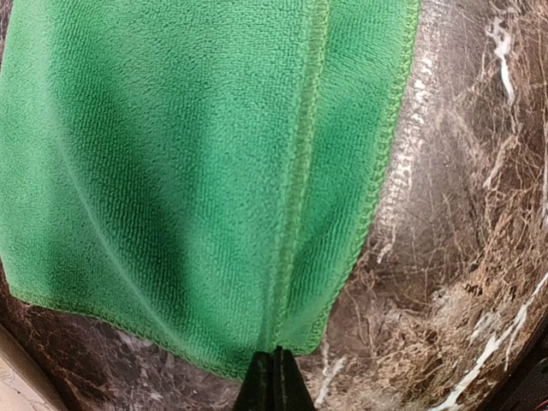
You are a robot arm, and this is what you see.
Operator: please estimate depth for the green towel at pixel (x=180, y=163)
No need to be exact.
Robot: Around 87 millimetres.
Operator: please estimate depth for the desk at pixel (x=462, y=257)
No need to be exact.
Robot: Around 96 millimetres.
Operator: please estimate depth for point (x=505, y=233)
No need to be exact.
Robot: Around 91 millimetres.
Operator: please estimate depth for point (x=419, y=318)
No need to be exact.
Robot: Around 104 millimetres.
Operator: please estimate depth for point (x=36, y=205)
No need to be exact.
Robot: Around 92 millimetres.
Operator: please estimate depth for point (x=459, y=241)
No need to be exact.
Robot: Around 94 millimetres.
